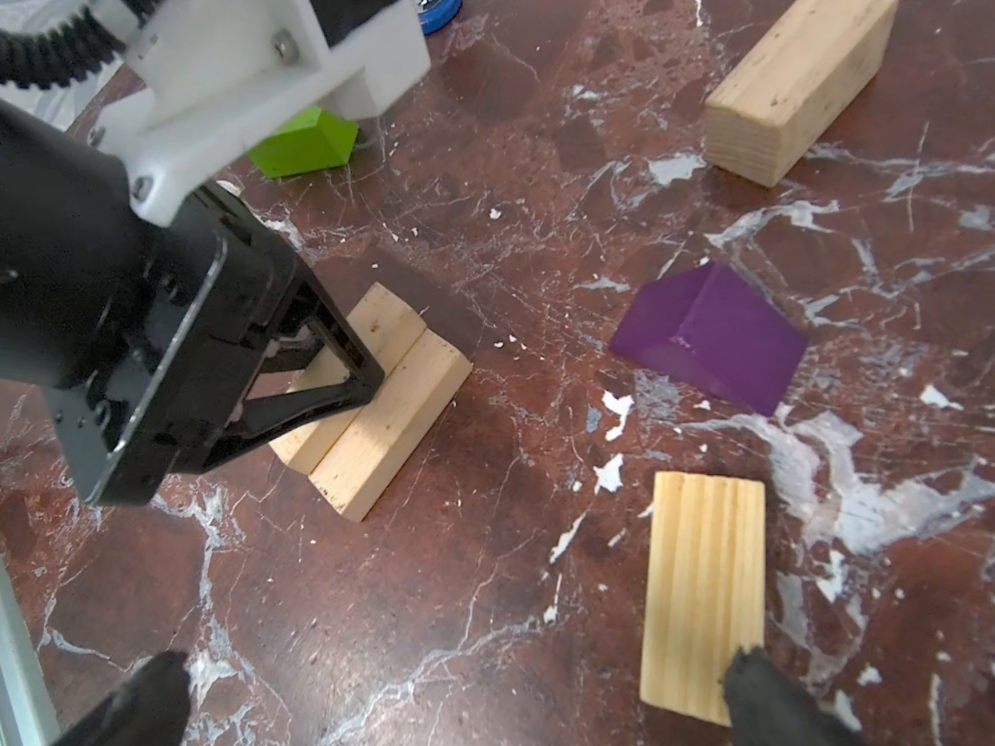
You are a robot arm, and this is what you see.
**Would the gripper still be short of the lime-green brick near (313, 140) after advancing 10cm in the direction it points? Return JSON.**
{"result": true}

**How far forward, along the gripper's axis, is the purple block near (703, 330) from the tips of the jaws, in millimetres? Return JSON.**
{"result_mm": 91}

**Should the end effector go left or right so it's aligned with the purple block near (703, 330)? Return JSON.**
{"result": "right"}

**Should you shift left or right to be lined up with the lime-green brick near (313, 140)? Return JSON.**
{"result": "left"}

